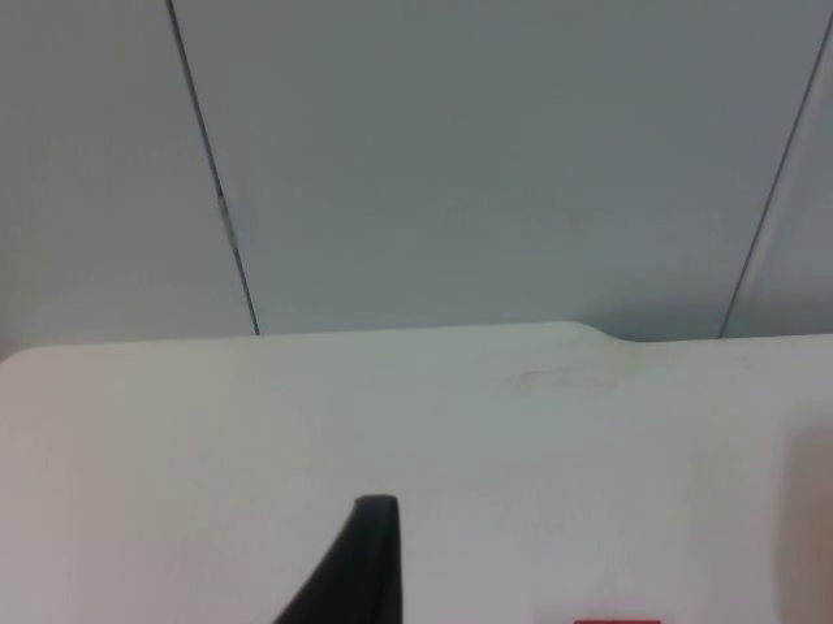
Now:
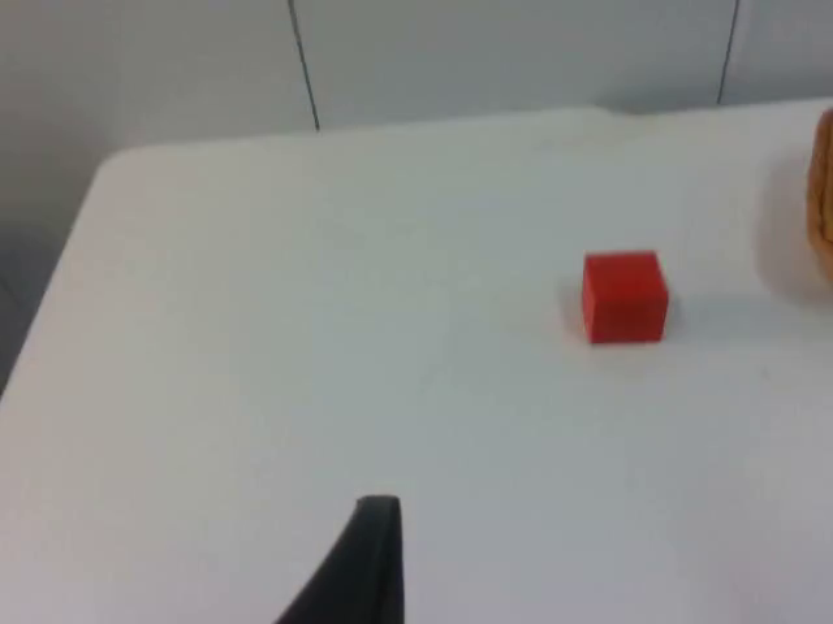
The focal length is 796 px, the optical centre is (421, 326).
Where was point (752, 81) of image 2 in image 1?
[767, 300]
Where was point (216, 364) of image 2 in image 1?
out of view
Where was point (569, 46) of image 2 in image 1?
[558, 264]
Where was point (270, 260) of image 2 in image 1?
[180, 551]
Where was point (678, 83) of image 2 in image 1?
[682, 301]
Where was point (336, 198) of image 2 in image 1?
[272, 447]
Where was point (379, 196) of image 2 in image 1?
[324, 448]
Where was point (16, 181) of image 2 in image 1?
out of view
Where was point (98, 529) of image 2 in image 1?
out of view
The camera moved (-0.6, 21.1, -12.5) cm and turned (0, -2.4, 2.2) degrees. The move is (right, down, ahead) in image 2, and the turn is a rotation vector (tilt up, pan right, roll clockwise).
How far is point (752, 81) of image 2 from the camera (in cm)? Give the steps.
Same point in image 1: (767, 300)
Lens distortion: small
Corrected for the turn = (767, 300) rotated by (0, 2.4, -2.2) degrees = (806, 285)
Parallax in y = 285 − 81 = 204 px
Pixels from centre = 285 − 326 = -41 px
Depth = (focal length × move down − pixels from centre × move ahead) ÷ parallax = (796 × 21.1 − (-41) × (-12.5)) ÷ 204 = (16795.6 − 512.5) ÷ 204 = 16283.1 ÷ 204 = 79.8 cm
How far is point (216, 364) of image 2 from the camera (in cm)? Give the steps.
Same point in image 1: out of view, so can't triangulate
Depth ≈ 58.2 cm
